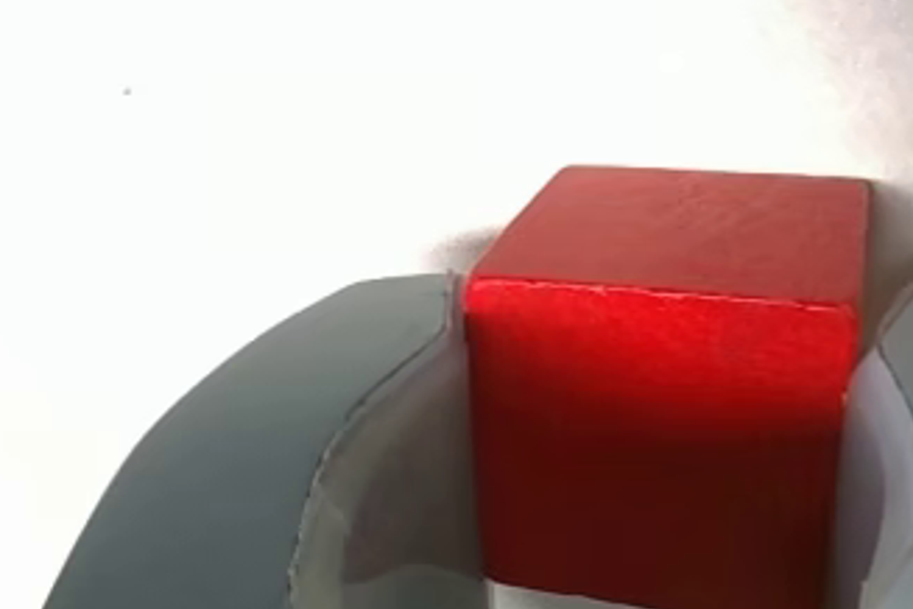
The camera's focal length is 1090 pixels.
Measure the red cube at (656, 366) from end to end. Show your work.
True size ≈ 5.3 cm
Opposite edges: (635, 604), (675, 170)
Apparent size = sqrt((675 - 635)^2 + (604 - 170)^2) = 436 px
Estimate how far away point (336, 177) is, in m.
0.157
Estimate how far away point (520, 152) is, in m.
0.146
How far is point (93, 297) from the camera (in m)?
0.183
